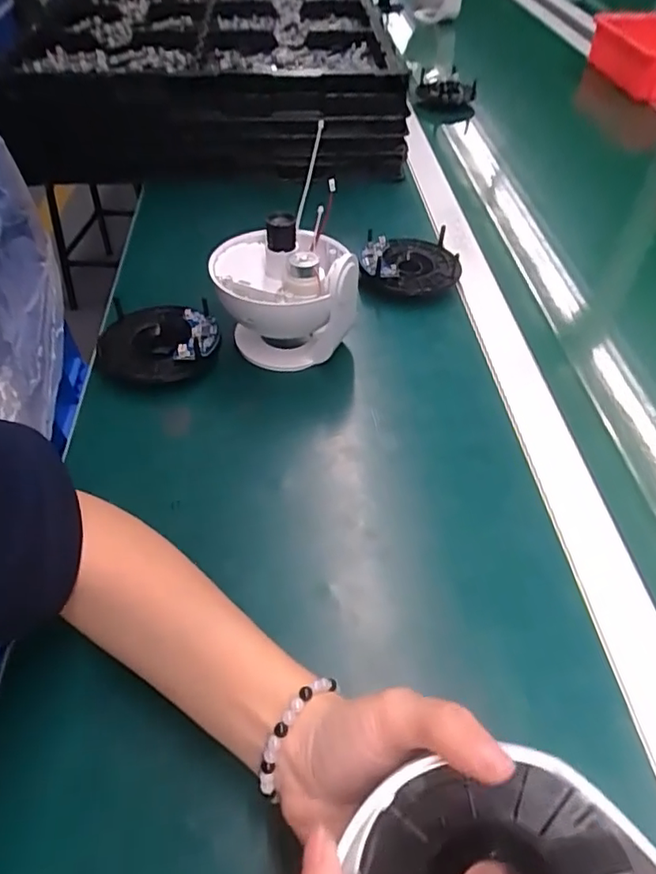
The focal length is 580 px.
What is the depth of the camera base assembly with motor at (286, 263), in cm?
49.7
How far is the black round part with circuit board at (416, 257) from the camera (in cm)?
59.1
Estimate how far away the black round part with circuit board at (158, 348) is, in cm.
50.3
